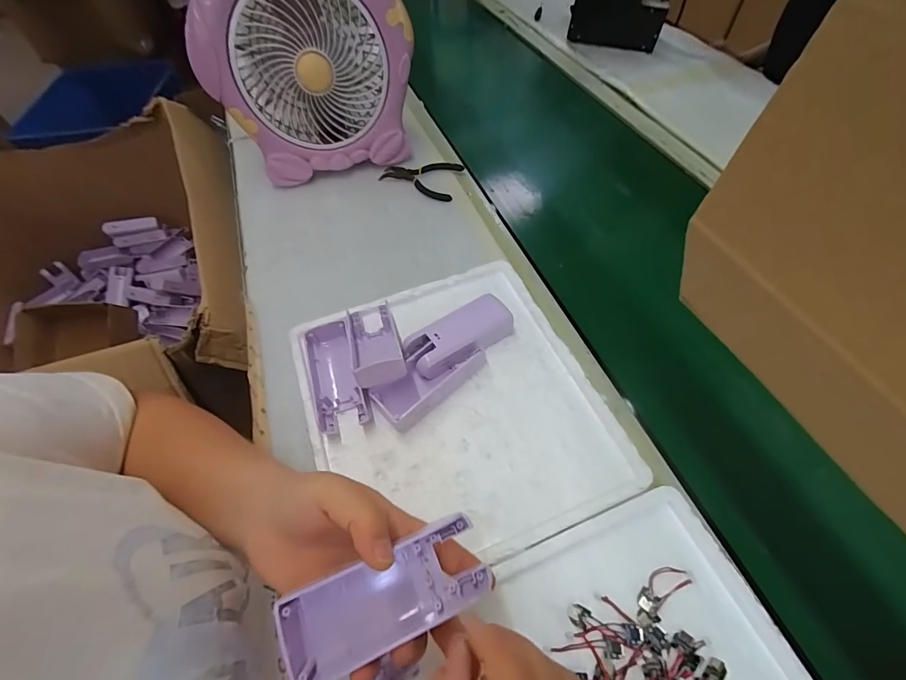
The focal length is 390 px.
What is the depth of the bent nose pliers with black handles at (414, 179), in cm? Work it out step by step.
Edges: (382, 174), (452, 198)
True size: about 11.0 cm
Size in pixels = sqrt((452 - 382)^2 + (198 - 174)^2) = 74 px
Depth = focal length * true size / size in pixels = 390 * 11.0 / 74 = 58.0 cm
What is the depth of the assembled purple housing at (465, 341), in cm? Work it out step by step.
Edges: (407, 365), (508, 309)
True size: about 11.4 cm
Size in pixels = sqrt((508 - 407)^2 + (365 - 309)^2) = 115 px
Depth = focal length * true size / size in pixels = 390 * 11.4 / 115 = 38.7 cm
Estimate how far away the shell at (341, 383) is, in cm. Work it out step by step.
Edges: (309, 329), (338, 433)
True size: about 10.3 cm
Size in pixels = sqrt((338 - 309)^2 + (433 - 329)^2) = 108 px
Depth = focal length * true size / size in pixels = 390 * 10.3 / 108 = 37.2 cm
